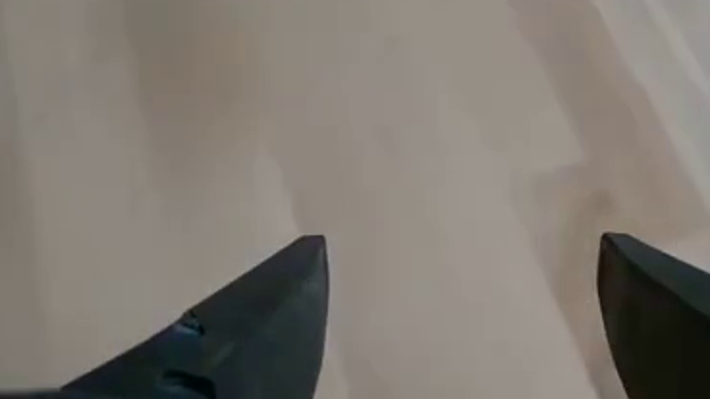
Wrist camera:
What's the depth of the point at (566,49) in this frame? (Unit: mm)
Looks like 309 millimeters.
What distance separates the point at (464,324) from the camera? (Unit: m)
0.248 meters.
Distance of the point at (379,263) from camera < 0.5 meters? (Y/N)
Y
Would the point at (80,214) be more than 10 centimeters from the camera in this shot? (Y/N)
Y
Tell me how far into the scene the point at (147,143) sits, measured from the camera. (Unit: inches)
10.2 inches.
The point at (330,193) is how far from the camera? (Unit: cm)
About 26.1 centimeters.
